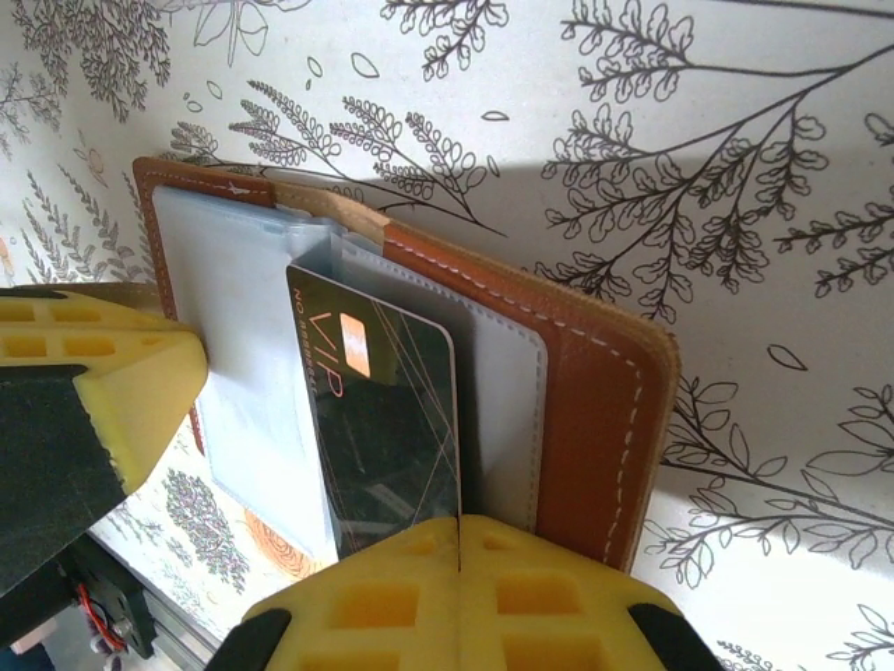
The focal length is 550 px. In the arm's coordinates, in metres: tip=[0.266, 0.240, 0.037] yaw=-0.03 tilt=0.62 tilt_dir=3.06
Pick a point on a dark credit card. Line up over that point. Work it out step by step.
Dark credit card: at (377, 362)
Going straight down, the gripper lands at: (485, 513)
Error right in the picture ≈ -0.022 m
Error up in the picture ≈ 0.025 m
Picture right, in the arm's axes = (cos(yaw), sin(yaw)) = (cos(-0.03), sin(-0.03)) = (1.000, -0.030)
Picture up, in the arm's axes = (-sin(yaw), cos(yaw)) = (0.030, 1.000)
Move = error right × picture right + error up × picture up = -0.022 × (1.000, -0.030) + 0.025 × (0.030, 1.000) = (-0.021, 0.026) m
Goal = tip + move = (0.266, 0.240) + (-0.021, 0.026) = (0.245, 0.266) m
Distance to move = √((-0.021)² + 0.026²) = 0.033 m
Lined up already (within 0.02 m)? 0.033 ≥ 0.02, so no
